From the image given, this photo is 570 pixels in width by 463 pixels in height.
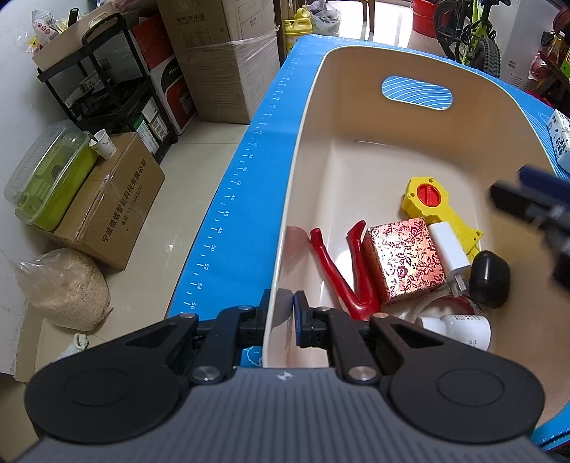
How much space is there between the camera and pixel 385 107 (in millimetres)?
254

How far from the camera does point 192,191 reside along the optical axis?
85.7 centimetres

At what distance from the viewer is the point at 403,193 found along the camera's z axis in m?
0.26

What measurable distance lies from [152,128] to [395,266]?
0.97 m

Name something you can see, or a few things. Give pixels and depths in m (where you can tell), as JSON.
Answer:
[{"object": "white bottle", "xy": [459, 329], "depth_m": 0.159}, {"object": "patterned box", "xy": [404, 260], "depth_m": 0.186}, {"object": "yellow toy", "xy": [427, 199], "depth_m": 0.226}, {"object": "bin", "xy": [306, 117]}, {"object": "table", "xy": [228, 220], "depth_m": 0.262}, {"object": "black case", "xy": [490, 277], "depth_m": 0.168}]

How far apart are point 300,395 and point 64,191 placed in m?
0.84

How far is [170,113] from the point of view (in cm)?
89.7

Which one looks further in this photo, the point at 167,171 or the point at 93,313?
the point at 167,171

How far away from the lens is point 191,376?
0.182 ft

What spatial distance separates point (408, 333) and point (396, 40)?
2.05m

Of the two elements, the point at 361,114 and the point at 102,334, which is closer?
the point at 361,114

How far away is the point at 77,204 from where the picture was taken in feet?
1.94

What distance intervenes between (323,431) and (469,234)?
232 millimetres

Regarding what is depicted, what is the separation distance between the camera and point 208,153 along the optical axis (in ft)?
3.07

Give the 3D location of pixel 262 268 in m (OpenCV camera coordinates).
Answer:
(-0.022, 0.032, 0.237)

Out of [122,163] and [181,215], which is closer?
[122,163]

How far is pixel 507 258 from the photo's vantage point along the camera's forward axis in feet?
0.60

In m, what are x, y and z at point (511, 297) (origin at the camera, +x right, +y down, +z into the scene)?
(0.195, 0.056, 0.165)
